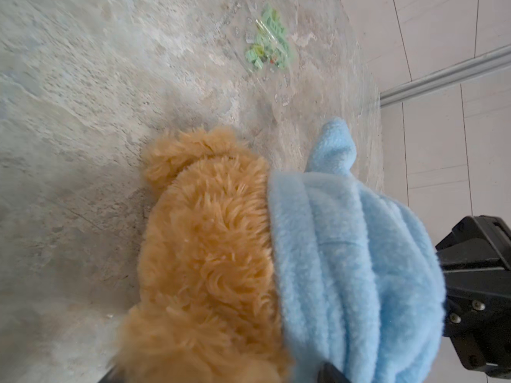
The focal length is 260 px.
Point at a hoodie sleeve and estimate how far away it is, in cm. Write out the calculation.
Position in the image: (332, 156)
Edges: (316, 143), (356, 153)
Apparent size = sqrt((356 - 316)**2 + (153 - 143)**2) = 41 px
Physical size ~ 2.8 cm
Distance from the camera = focal length * physical size / apparent size = 260 * 2.8 / 41 = 17.8 cm
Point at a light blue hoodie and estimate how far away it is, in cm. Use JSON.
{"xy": [358, 271], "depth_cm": 8.9}
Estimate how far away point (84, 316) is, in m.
0.119
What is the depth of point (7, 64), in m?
0.103
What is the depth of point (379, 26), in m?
0.554
